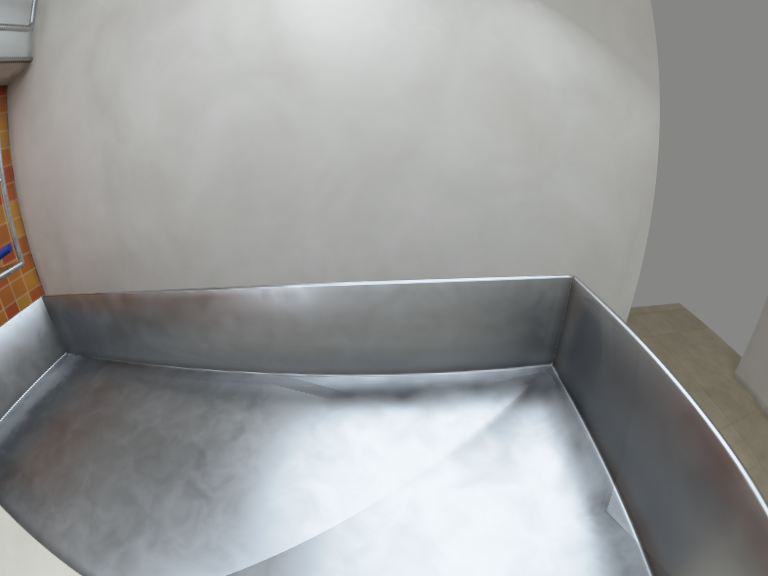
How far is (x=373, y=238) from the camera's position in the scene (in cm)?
91.3

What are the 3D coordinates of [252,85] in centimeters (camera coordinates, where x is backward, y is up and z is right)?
(-72.6, 54.8, -35.6)

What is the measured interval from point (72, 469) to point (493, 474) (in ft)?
2.280

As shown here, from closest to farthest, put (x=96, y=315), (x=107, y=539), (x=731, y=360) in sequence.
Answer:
1. (x=107, y=539)
2. (x=96, y=315)
3. (x=731, y=360)

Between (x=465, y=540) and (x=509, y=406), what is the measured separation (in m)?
0.244

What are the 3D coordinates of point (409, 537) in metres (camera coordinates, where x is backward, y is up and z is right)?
(-0.307, -0.291, 0.030)

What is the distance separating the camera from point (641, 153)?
0.750 m

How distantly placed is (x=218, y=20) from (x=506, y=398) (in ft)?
3.820

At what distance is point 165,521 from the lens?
296 mm

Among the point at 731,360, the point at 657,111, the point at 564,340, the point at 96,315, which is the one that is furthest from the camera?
the point at 731,360

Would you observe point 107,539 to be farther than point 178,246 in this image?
No

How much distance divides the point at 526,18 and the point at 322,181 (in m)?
0.738

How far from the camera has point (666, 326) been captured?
1.940 m

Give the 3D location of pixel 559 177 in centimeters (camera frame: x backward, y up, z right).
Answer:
(-81.1, 31.5, 50.0)

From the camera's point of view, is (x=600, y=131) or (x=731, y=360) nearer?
(x=600, y=131)

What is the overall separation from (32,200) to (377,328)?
1.676 meters

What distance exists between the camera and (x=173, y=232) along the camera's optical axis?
91.3 centimetres

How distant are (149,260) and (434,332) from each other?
1.017m

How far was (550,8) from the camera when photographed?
0.593 metres

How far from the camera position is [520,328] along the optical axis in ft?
1.759

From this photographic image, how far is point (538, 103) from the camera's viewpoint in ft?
2.381

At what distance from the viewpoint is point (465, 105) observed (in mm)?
745
